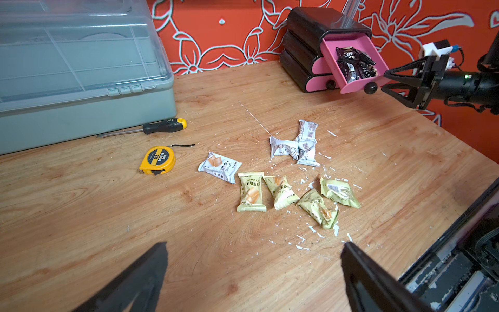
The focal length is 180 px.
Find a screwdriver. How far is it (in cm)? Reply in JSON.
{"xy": [172, 125], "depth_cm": 42.0}
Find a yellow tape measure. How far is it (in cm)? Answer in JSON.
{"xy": [158, 163], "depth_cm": 35.4}
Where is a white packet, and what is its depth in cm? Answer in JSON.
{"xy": [222, 167], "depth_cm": 36.6}
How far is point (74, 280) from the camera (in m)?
0.25
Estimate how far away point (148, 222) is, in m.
0.30
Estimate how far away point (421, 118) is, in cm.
56.8
